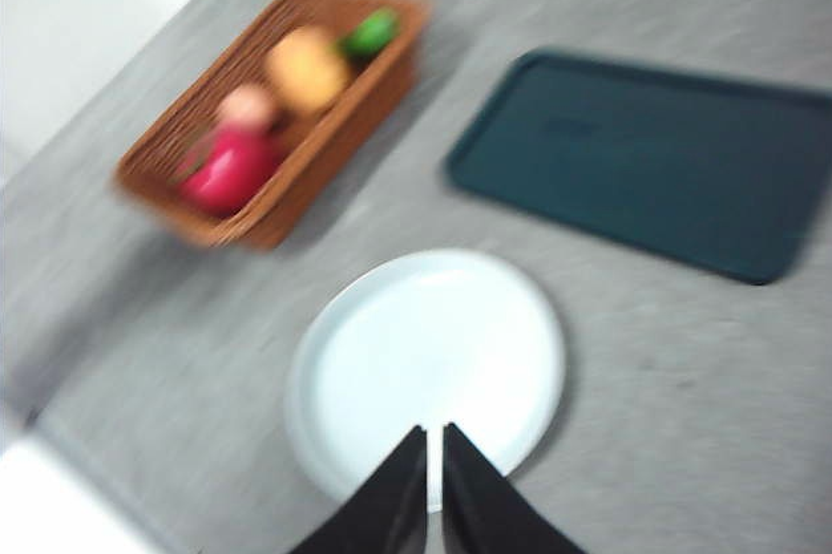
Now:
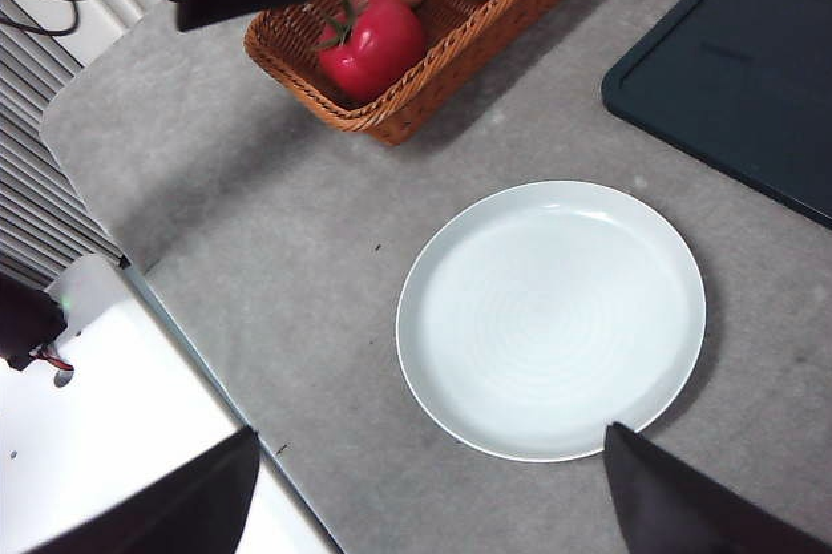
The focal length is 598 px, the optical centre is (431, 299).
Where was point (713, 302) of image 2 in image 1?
[565, 333]
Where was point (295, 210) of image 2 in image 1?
[184, 324]
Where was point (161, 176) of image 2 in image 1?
[46, 316]
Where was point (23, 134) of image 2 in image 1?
out of view
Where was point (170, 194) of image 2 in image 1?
[57, 332]
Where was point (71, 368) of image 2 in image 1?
out of view
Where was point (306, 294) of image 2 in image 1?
[203, 401]
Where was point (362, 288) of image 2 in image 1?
[257, 385]
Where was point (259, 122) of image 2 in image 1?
[140, 249]
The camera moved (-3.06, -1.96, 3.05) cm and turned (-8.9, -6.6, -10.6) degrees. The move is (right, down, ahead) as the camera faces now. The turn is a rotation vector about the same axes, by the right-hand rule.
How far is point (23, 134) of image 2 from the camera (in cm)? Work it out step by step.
In image 1: out of view, so can't triangulate
Depth by eye ≈ 131.6 cm
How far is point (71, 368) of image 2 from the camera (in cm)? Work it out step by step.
In image 1: out of view, so can't triangulate
Depth by eye ≈ 49.3 cm
